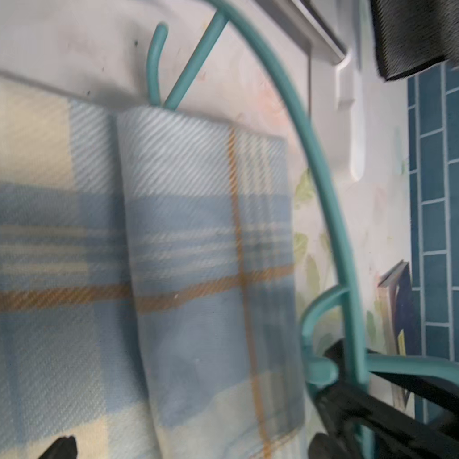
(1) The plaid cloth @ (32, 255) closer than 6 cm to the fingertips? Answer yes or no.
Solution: no
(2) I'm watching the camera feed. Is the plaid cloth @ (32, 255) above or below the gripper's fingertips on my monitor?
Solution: above
